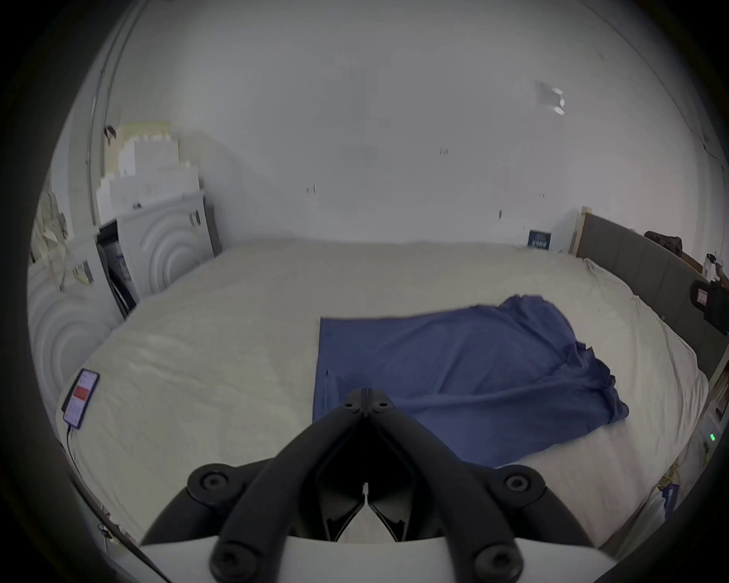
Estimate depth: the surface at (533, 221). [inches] Close to 38.4in.
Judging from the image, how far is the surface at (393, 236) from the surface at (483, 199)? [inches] Close to 20.2in.
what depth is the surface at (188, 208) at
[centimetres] I'd estimate 81.3cm.
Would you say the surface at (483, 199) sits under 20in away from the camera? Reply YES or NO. NO
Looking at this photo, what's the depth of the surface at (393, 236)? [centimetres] 109.5cm.
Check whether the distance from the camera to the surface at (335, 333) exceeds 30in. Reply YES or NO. NO
